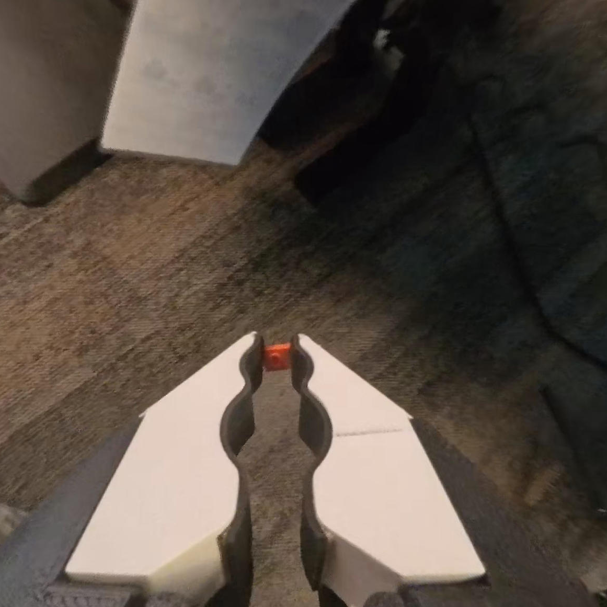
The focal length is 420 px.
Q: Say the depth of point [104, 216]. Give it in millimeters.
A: About 907 mm
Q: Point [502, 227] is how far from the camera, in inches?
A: About 40.8 in
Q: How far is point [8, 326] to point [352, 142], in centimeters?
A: About 81.8 cm
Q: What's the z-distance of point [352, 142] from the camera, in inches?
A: About 40.3 in
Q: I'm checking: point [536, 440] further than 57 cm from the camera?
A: Yes
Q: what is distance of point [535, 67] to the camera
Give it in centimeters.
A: About 122.1 cm
